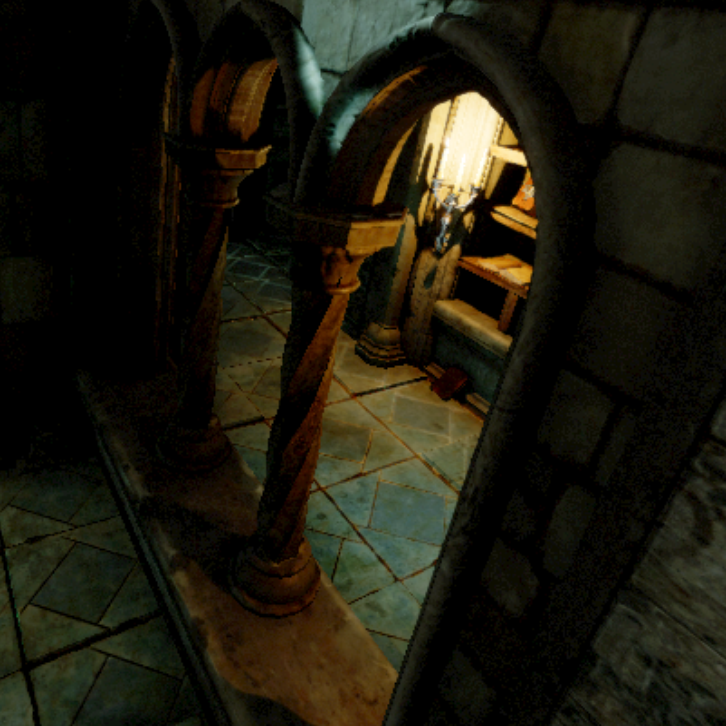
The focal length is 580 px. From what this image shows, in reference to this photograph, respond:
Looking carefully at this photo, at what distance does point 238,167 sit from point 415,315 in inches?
153

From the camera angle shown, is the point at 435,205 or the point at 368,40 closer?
the point at 368,40

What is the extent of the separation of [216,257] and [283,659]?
1792mm

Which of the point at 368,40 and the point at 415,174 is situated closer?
the point at 368,40

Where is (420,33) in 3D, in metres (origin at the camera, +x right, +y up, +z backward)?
(0.13, 0.76, -1.29)

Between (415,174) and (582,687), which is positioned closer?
(582,687)

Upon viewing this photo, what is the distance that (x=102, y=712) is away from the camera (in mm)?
2880

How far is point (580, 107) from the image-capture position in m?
1.18

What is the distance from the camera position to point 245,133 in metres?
2.50

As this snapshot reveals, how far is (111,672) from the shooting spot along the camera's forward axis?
304 centimetres

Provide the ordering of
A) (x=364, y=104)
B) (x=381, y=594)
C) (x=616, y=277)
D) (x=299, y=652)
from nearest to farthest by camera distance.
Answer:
(x=616, y=277)
(x=364, y=104)
(x=299, y=652)
(x=381, y=594)

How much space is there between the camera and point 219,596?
2675mm

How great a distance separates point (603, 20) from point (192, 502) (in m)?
2.79

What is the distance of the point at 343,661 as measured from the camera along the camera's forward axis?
101 inches

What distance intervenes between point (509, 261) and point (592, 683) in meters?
4.81

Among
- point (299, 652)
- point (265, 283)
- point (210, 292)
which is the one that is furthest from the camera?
point (265, 283)

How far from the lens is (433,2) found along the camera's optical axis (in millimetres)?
1402

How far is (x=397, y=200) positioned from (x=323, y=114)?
4.48 m

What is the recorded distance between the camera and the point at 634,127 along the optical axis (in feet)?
3.65

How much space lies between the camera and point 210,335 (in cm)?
299

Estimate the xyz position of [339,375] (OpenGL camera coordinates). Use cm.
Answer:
(-27, -10, -597)

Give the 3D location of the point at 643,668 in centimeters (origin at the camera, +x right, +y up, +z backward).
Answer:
(50, -55, -120)

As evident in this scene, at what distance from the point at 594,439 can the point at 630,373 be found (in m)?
0.17
